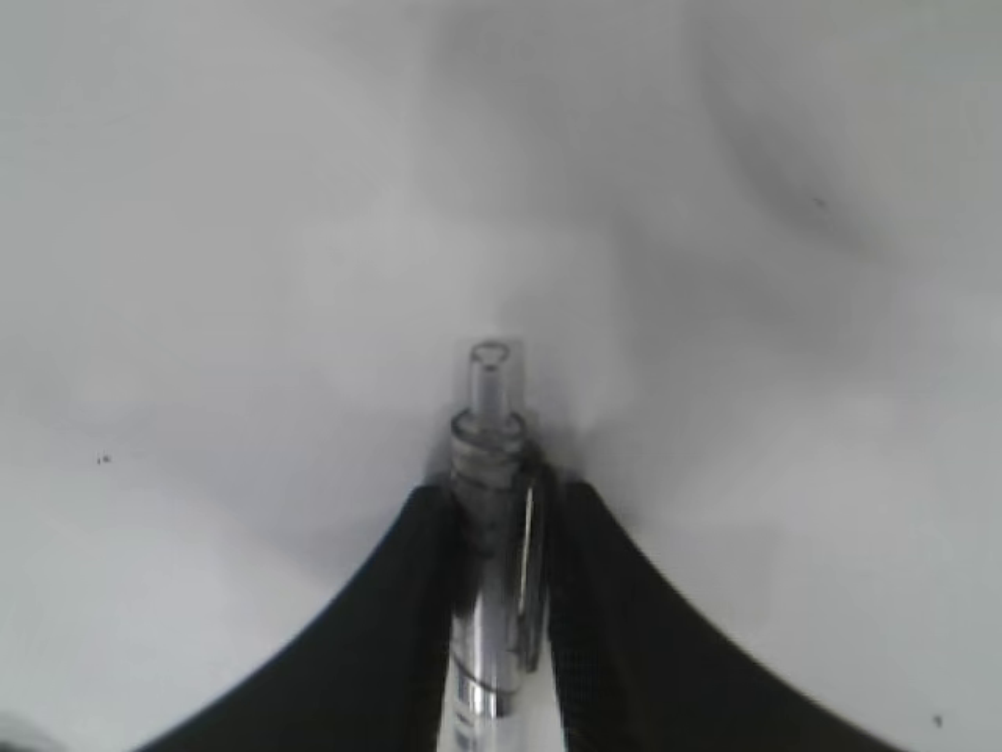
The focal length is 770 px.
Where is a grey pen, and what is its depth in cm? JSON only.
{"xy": [495, 484], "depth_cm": 10.6}
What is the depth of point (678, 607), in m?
0.08
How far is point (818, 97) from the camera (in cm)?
9.5
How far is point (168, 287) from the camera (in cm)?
10.7
